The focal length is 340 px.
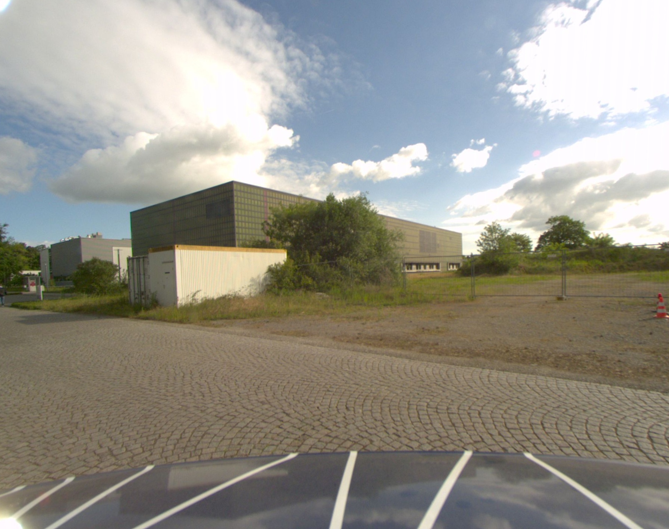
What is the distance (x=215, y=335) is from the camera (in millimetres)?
9458

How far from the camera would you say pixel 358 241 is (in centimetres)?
2108

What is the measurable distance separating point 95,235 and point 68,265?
321 inches

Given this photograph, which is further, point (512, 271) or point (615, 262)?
point (615, 262)

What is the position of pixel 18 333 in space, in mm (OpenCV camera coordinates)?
(-10339, 2276, 11690)

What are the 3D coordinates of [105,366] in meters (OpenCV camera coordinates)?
(-4.34, 1.95, 6.64)

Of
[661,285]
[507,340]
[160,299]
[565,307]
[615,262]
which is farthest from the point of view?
[615,262]

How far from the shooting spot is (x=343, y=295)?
17.0m

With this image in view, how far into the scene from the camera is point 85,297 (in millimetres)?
22424

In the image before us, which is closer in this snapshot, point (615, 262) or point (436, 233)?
point (615, 262)

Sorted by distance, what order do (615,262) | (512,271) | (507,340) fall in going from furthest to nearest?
(615,262) → (512,271) → (507,340)

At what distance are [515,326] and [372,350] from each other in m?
4.27

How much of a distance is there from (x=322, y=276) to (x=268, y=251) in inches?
133

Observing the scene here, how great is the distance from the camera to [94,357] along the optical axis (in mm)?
7477

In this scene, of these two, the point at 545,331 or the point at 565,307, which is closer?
the point at 545,331

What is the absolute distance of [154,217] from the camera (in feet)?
142

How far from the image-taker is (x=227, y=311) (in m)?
12.8

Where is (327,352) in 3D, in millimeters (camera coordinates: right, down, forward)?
(-138, 1798, 6863)

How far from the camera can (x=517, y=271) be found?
4694cm

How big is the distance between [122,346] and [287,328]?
13.4 feet

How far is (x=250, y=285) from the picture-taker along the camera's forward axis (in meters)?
16.9

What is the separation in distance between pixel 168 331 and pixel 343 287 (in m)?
9.86

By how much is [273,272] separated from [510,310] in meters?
11.4
